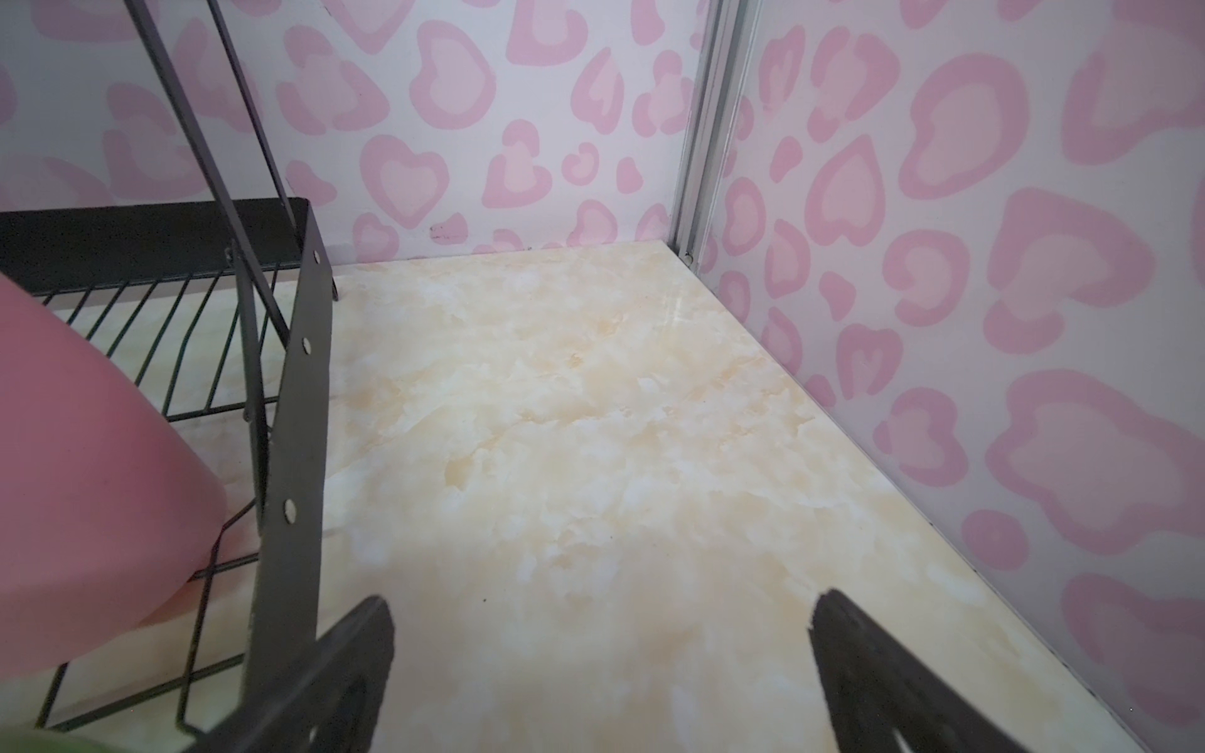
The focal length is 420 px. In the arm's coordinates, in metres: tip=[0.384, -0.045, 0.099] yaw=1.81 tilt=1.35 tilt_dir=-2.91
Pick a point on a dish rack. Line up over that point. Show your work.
Dish rack: at (110, 257)
Going straight down, the gripper lands at: (581, 735)
Error right in the picture: about -0.319 m
Error up in the picture: about 0.223 m
Picture right, in the arm's axes = (cos(yaw), sin(yaw)) = (cos(1.81), sin(1.81)) = (-0.237, 0.972)
Picture up, in the arm's axes = (-sin(yaw), cos(yaw)) = (-0.972, -0.237)
Move = error right * picture right + error up * picture up = -0.319 * (-0.237, 0.972) + 0.223 * (-0.972, -0.237) = (-0.141, -0.363) m
New position = tip + move = (0.384, -0.045) + (-0.141, -0.363) = (0.243, -0.408) m
Distance to move = sqrt((-0.141)^2 + (-0.363)^2) = 0.389 m
Lined up before the move (within 0.02 m)? 0.389 >= 0.02, so no
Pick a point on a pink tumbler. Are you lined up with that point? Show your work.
Pink tumbler: at (110, 497)
Going straight down, the gripper lands at: (581, 735)
Error right in the picture: about -0.145 m
Error up in the picture: about 0.035 m
Picture right, in the arm's axes = (cos(yaw), sin(yaw)) = (cos(1.81), sin(1.81)) = (-0.237, 0.972)
Picture up, in the arm's axes = (-sin(yaw), cos(yaw)) = (-0.972, -0.237)
Move = error right * picture right + error up * picture up = -0.145 * (-0.237, 0.972) + 0.035 * (-0.972, -0.237) = (0.000, -0.149) m
New position = tip + move = (0.384, -0.045) + (0.000, -0.149) = (0.384, -0.194) m
Distance to move = sqrt(0.000^2 + (-0.149)^2) = 0.149 m
Lined up (within 0.02 m)? 0.149 >= 0.02, so no
